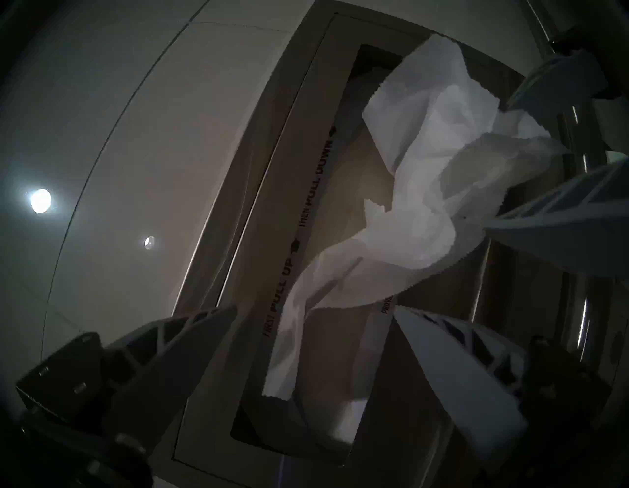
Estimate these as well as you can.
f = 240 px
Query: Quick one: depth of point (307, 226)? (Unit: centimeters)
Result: 20.4 cm.
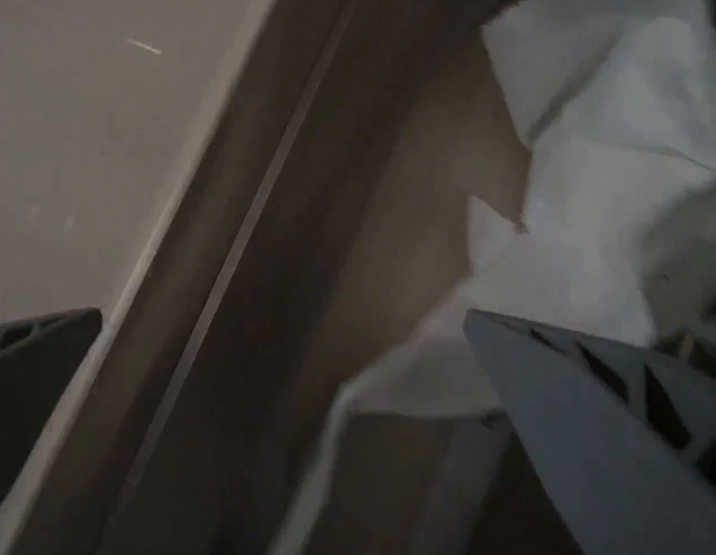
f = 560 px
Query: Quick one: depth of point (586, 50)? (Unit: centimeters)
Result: 18.2 cm.
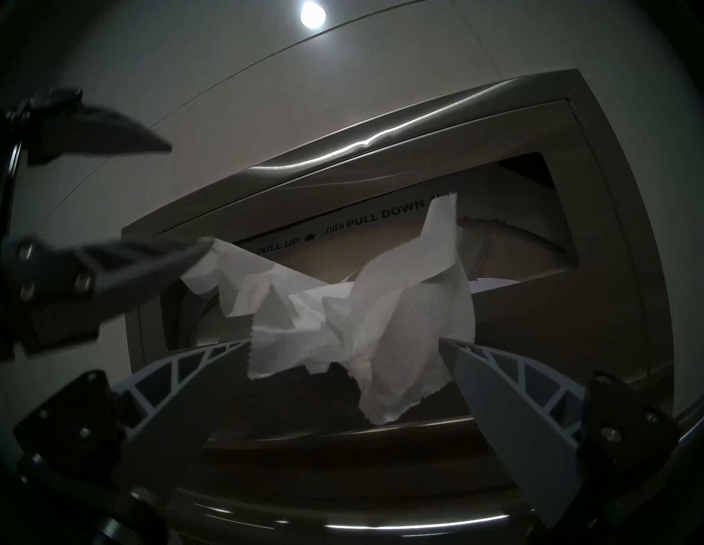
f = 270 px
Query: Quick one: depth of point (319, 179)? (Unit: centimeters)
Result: 19.3 cm.
